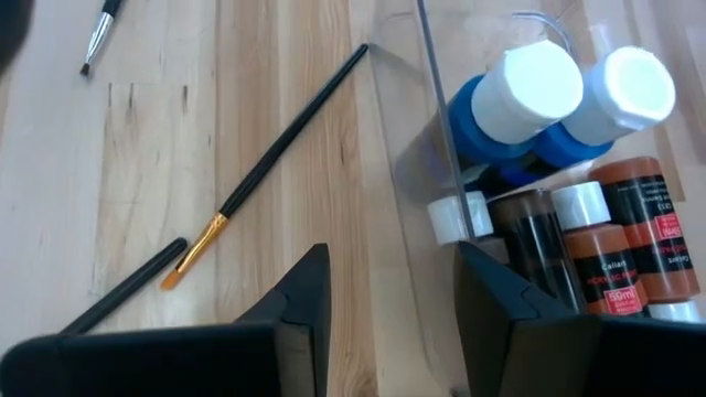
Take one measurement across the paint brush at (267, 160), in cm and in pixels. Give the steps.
Physical span ≈ 17.4 cm
Endpoints: (164, 289), (362, 44)
Span in pixels = √((362 - 164)² + (289 - 44)²) = 315 px
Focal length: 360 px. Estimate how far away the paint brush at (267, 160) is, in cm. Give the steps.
Depth = focal length · physical span / span in pixels = 360 · 17.4 / 315 = 19.9 cm
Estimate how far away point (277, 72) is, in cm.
20.4
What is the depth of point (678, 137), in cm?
25.0
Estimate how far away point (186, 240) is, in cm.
17.5
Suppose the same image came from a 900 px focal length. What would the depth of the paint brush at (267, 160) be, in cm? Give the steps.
Depth = focal length · physical span / span in pixels = 900 · 17.4 / 315 = 49.7 cm
